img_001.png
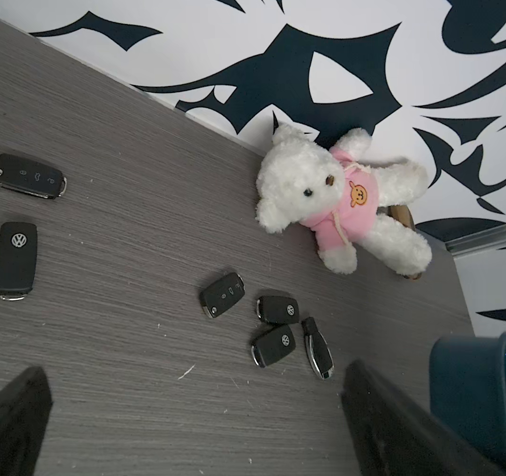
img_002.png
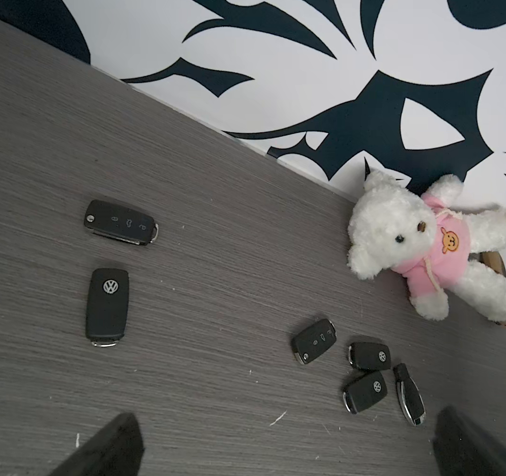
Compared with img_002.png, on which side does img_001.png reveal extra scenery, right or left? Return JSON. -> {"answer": "right"}
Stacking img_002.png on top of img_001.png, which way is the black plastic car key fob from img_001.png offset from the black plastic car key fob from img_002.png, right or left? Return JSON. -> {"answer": "left"}
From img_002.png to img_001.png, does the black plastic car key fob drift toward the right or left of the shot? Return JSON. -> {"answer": "left"}
